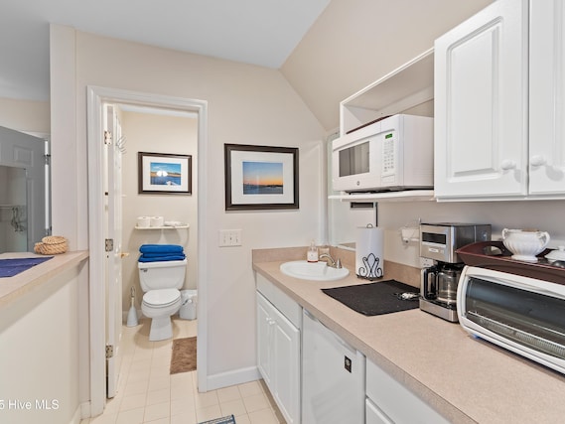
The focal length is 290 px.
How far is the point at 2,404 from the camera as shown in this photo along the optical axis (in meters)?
1.03

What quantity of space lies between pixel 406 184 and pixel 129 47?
6.15 feet

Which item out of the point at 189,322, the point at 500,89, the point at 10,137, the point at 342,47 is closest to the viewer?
the point at 500,89

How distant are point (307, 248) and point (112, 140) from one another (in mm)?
1623

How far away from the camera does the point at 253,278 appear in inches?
85.0

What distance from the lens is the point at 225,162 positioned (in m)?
2.07

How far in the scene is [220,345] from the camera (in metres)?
2.09

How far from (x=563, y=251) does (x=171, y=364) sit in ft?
8.43

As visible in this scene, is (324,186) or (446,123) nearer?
(446,123)

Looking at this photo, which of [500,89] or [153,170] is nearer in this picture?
[500,89]

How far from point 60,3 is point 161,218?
2052 millimetres

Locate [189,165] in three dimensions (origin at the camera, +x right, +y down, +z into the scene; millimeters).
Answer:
(-1096, -548, 3397)

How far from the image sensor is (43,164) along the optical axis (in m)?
2.56

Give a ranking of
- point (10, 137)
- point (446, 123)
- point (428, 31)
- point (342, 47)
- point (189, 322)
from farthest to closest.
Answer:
point (189, 322) > point (10, 137) > point (342, 47) > point (428, 31) > point (446, 123)

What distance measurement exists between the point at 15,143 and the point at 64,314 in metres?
1.51

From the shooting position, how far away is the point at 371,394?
0.90 metres

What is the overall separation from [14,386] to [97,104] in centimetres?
148

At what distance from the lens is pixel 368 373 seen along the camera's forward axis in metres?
0.92

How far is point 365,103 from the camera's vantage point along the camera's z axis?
1621 millimetres

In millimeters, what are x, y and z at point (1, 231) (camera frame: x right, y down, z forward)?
(-2071, 147, 2147)

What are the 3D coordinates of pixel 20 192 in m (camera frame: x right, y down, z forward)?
(-2.10, -0.16, 2.34)

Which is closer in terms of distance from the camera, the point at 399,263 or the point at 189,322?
the point at 399,263

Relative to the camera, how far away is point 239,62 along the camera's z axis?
6.86 feet
